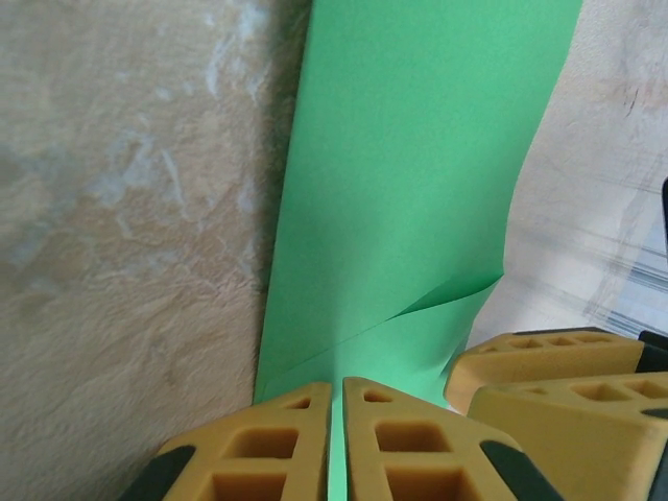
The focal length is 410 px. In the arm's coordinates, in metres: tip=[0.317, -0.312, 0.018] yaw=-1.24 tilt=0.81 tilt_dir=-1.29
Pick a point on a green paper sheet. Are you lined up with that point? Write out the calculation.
Green paper sheet: at (425, 93)
Going straight down, the gripper lands at: (327, 392)
Error right in the picture ~ 0.026 m
Error up in the picture ~ 0.063 m
Picture right, in the arm's axes = (cos(yaw), sin(yaw)) = (cos(-1.24), sin(-1.24)) = (0.325, -0.946)
Picture up, in the arm's axes = (-sin(yaw), cos(yaw)) = (0.946, 0.325)
Move = error right * picture right + error up * picture up = 0.026 * (0.325, -0.946) + 0.063 * (0.946, 0.325) = (0.068, -0.004) m
Goal = tip + move = (0.317, -0.312) + (0.068, -0.004) = (0.385, -0.316) m
Length of the move = sqrt(0.068**2 + (-0.004)**2) = 0.068 m
Lined up (within 0.02 m)? 0.068 >= 0.02, so no
